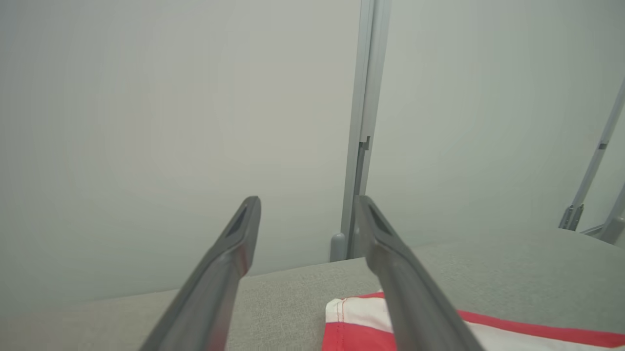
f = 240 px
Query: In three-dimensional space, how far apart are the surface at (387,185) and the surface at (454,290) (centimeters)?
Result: About 38.3 cm
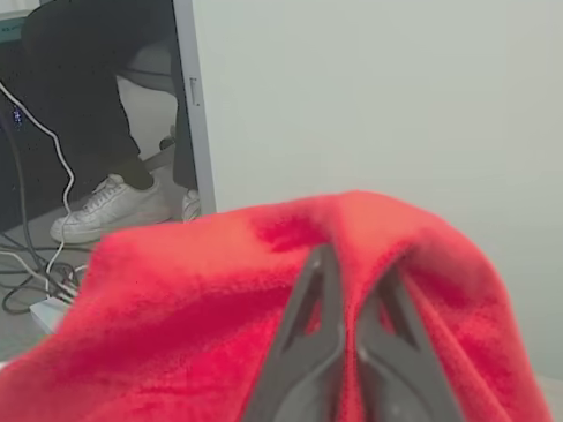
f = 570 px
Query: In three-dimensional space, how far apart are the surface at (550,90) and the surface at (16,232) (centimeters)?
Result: About 130.0 cm
